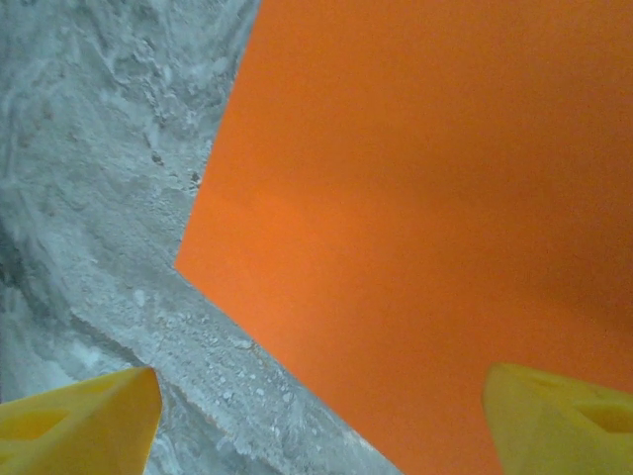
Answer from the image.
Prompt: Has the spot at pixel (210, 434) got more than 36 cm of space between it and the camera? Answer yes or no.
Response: no

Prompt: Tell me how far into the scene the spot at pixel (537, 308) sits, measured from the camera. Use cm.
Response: 11.7

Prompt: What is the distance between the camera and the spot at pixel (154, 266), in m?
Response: 0.219

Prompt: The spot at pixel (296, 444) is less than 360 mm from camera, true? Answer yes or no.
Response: yes

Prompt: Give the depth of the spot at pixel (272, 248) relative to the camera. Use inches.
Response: 6.8

